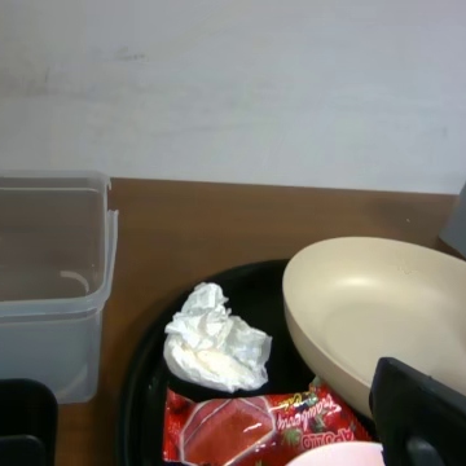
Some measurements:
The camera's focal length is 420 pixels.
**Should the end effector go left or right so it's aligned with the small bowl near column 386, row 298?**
Right

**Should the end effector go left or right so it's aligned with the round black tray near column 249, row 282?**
Right

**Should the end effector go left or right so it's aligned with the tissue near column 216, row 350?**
Right

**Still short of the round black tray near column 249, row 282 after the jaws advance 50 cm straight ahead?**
Nope

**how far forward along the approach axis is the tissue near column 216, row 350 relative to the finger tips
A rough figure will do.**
Approx. 16 cm

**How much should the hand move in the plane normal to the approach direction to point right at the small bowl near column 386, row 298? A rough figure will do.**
Right by 20 cm and down by 16 cm

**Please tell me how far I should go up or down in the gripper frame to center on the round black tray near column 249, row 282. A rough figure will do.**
Down by 15 cm

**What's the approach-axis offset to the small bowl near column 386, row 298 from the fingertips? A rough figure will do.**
Approx. 26 cm

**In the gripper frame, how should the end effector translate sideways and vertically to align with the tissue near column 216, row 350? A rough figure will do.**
Right by 3 cm and down by 13 cm

